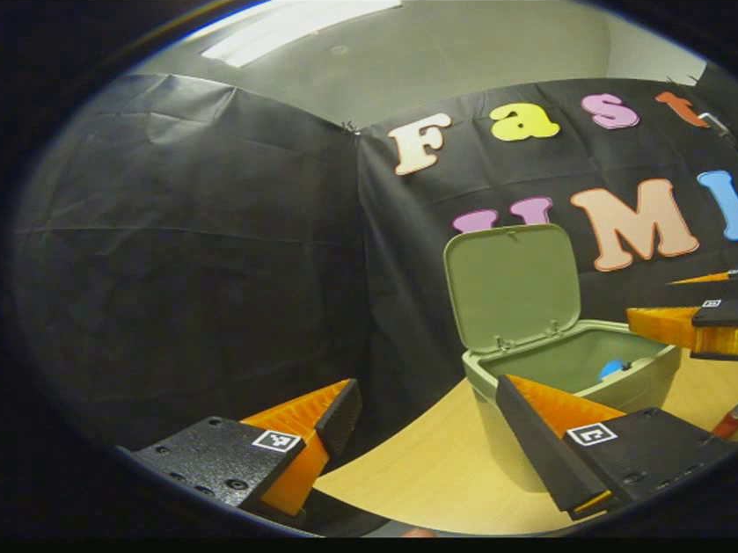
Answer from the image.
Give a pixel on the worktop, and its distance along the optical axis in inches. x=442, y=471, 12.0 inches
